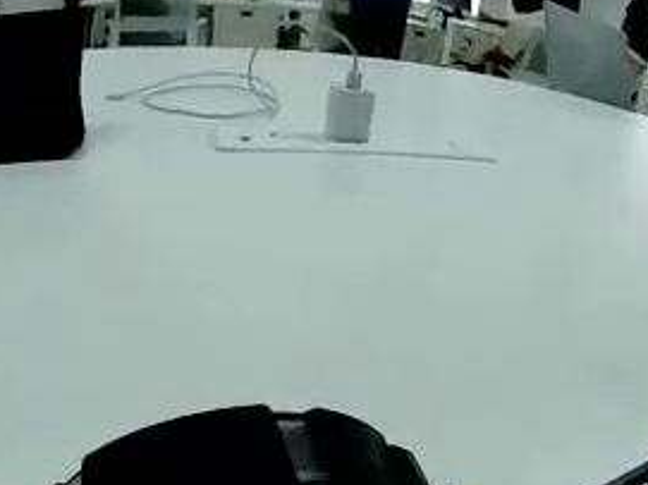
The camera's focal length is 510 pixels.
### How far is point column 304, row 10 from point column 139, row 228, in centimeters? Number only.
329

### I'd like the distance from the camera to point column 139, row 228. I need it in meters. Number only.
0.30

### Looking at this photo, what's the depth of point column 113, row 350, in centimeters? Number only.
20

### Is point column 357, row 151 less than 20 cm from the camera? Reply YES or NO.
NO

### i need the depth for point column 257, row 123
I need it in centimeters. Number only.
52

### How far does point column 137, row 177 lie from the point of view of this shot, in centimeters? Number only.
36

